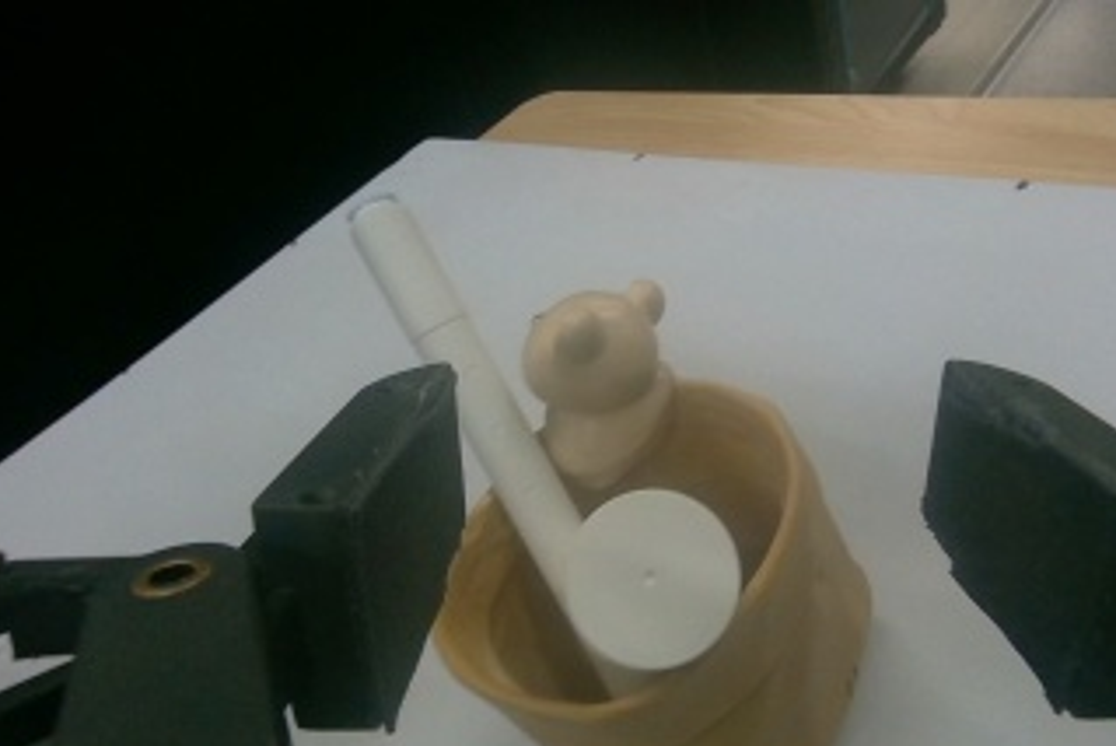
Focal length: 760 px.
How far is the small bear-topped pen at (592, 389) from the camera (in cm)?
15.6
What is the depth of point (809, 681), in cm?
14.7
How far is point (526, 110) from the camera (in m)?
0.57
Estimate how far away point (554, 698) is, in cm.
15.9
